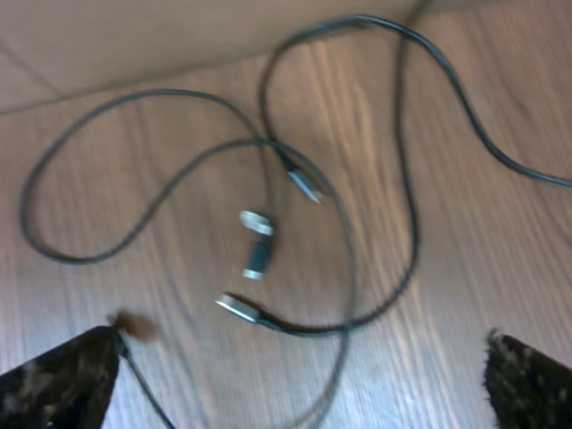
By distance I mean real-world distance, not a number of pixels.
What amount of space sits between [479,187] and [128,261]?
0.886 feet

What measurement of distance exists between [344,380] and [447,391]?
73 millimetres

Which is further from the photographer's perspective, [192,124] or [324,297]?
[192,124]

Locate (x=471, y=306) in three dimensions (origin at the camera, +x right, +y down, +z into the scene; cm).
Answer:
(13.5, 6.7, 27.3)

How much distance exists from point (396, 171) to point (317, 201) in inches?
2.56

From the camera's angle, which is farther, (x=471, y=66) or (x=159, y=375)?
(x=471, y=66)

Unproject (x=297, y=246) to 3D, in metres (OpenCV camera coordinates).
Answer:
(0.009, 0.023, 0.287)

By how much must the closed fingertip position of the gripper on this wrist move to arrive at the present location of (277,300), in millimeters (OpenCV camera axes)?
(-11, 29, 187)

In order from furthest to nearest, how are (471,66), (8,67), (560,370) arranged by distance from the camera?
1. (471,66)
2. (8,67)
3. (560,370)

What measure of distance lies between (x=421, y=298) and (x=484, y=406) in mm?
86

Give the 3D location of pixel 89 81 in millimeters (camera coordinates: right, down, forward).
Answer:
(-153, -104, 310)

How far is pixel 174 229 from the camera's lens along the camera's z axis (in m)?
0.295

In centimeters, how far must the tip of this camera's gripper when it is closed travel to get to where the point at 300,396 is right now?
19.8

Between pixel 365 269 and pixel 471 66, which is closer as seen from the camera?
pixel 365 269

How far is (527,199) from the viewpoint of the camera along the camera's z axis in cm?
28.3

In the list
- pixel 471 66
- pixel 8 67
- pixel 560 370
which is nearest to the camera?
pixel 560 370

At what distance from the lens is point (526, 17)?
1.010 ft

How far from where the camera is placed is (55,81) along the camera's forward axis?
0.984 ft

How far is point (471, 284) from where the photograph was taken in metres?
0.275

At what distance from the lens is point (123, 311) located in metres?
0.287

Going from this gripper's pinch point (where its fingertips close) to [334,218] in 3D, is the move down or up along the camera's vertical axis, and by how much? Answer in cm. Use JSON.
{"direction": "up", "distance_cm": 3.1}

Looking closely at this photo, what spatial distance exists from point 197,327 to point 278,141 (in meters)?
0.151

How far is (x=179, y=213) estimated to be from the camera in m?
0.297

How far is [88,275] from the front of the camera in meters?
0.292

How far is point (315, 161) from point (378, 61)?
0.099 meters

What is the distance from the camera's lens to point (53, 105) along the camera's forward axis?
0.317 meters

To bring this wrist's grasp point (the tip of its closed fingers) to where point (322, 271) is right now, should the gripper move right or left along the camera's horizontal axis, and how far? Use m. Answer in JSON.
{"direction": "right", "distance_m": 0.022}
